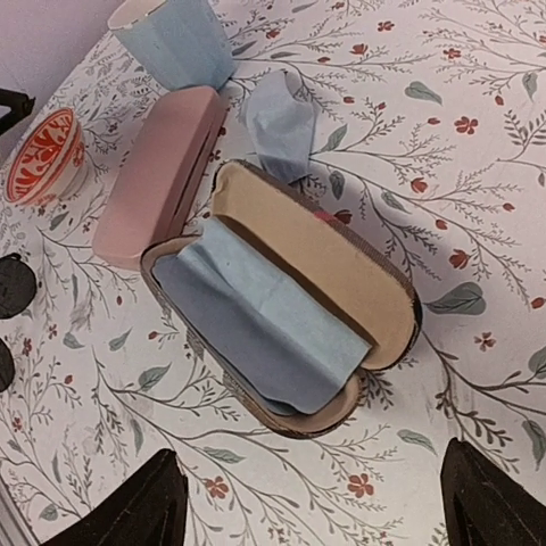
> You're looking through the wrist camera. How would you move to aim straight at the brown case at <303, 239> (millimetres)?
4 mm to the left; 15 mm up
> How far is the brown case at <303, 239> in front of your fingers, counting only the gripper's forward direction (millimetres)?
around 132 mm
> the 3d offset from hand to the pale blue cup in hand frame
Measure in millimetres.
106 mm to the left; 144 mm up; 252 mm forward
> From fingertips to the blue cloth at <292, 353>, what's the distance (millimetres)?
around 116 mm
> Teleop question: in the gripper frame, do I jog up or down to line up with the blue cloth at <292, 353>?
down
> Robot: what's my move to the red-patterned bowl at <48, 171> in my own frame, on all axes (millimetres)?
237 mm to the left; 46 mm up; 240 mm forward
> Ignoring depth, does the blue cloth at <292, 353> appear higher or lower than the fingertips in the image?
higher
